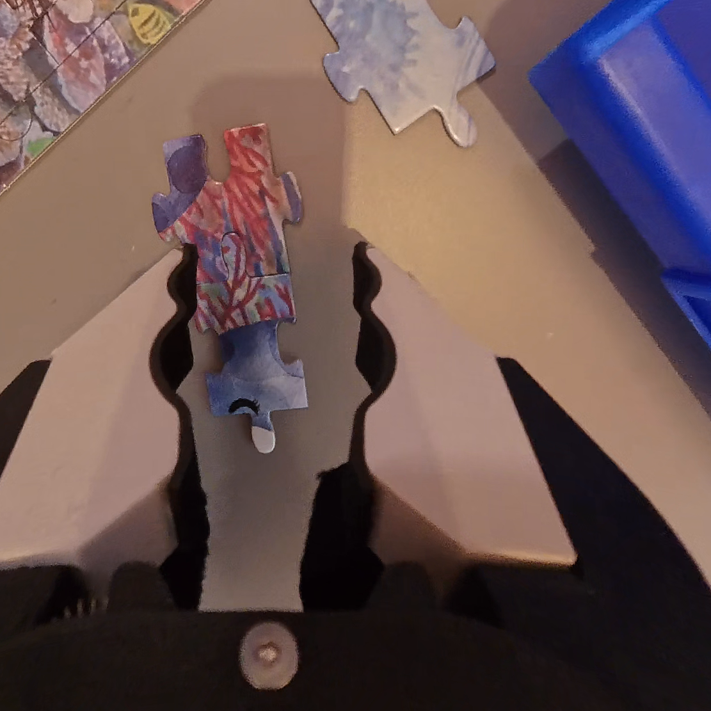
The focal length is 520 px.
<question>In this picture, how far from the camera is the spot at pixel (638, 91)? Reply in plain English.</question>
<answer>Measured from the camera, the spot at pixel (638, 91) is 10.6 centimetres away.</answer>
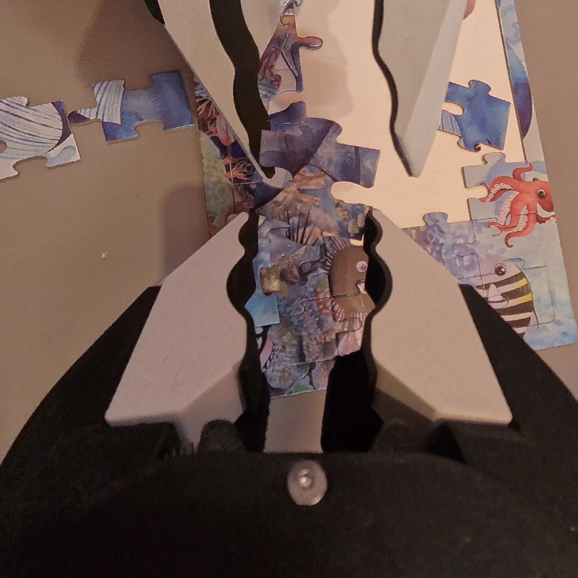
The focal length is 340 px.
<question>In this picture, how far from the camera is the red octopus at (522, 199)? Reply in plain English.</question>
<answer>Measured from the camera, the red octopus at (522, 199) is 20.5 centimetres away.</answer>
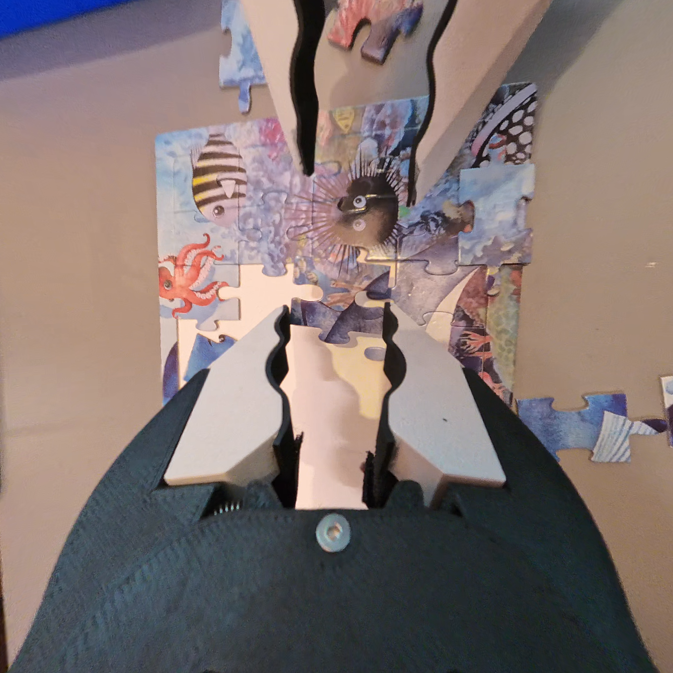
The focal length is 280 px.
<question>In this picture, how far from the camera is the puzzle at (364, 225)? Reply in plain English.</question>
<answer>Measured from the camera, the puzzle at (364, 225) is 15.7 centimetres away.</answer>
